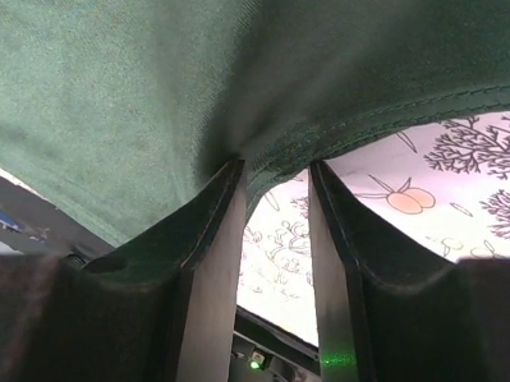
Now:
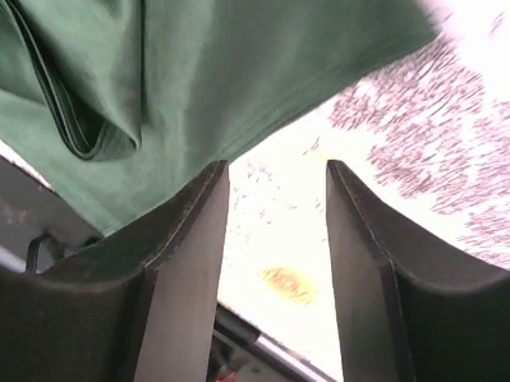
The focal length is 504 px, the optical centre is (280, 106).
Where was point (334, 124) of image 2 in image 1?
[435, 164]
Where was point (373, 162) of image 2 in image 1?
[494, 211]
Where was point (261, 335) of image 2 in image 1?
hidden
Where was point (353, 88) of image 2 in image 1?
[471, 119]
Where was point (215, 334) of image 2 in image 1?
[275, 355]
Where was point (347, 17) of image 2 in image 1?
[472, 15]
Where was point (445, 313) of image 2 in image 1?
on the gripper
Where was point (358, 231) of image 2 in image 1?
on the gripper
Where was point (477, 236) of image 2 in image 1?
out of view
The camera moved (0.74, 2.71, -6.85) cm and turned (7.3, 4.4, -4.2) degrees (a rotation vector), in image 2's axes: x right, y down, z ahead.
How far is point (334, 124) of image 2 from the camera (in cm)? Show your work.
In image 1: (435, 164)
Lens distortion: small
Without the rotation = (435, 164) rotated by (-7.3, -4.4, 4.2) degrees = (390, 238)
Shift in y = 238 − 124 = 114 px
Pixels from centre = 238 − 106 = 132 px
Depth = (focal length × move down − pixels from centre × move ahead) ÷ shift = (504 × 2.71 − 132 × (-6.85)) ÷ 114 = (1365.84 − (-904.2)) ÷ 114 = 2270.04 ÷ 114 = 19.9 cm
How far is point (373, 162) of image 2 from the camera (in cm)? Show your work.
In image 1: (494, 211)
Lens distortion: small
Without the rotation = (494, 211) rotated by (-7.3, -4.4, 4.2) degrees = (446, 290)
Shift in y = 290 − 162 = 128 px
Pixels from centre = 290 − 106 = 184 px
Depth = (focal length × move down − pixels from centre × move ahead) ÷ shift = (504 × 2.71 − 184 × (-6.85)) ÷ 128 = (1365.84 − (-1260.4)) ÷ 128 = 2626.24 ÷ 128 = 20.5 cm
